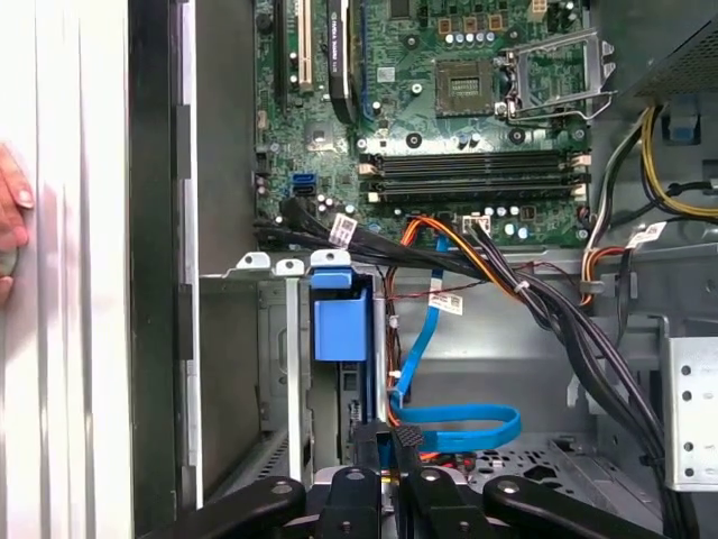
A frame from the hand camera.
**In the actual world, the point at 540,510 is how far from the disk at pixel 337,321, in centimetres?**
11.1 cm

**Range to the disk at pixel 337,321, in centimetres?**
19.2 cm

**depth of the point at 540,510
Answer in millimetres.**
99 mm

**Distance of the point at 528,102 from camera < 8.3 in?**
no

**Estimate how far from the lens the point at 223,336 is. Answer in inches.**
10.8 in

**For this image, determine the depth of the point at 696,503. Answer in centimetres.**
19.4 cm

